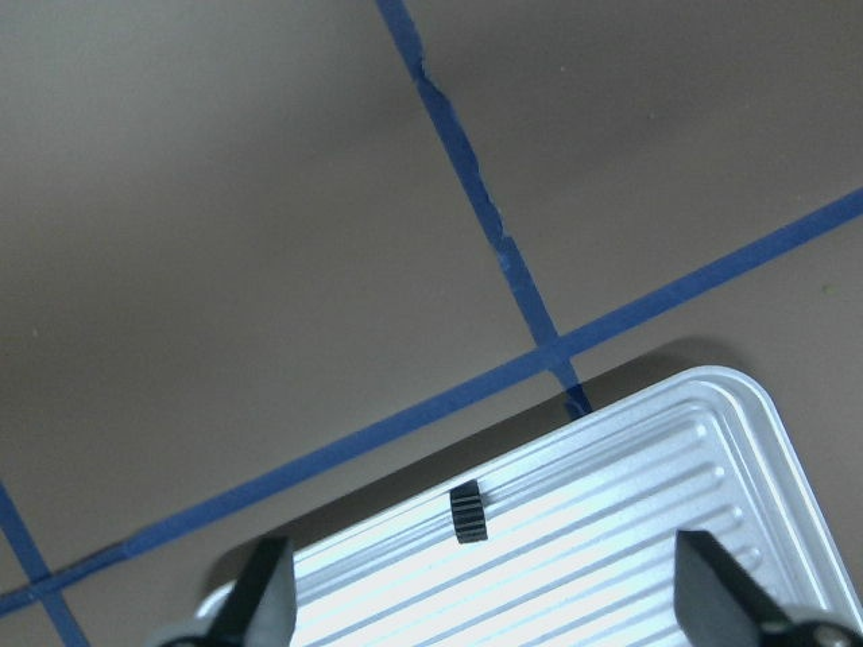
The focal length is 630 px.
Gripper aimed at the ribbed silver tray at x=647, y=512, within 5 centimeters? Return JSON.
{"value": false}

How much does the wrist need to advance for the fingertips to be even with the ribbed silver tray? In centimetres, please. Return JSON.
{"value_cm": 10.2}

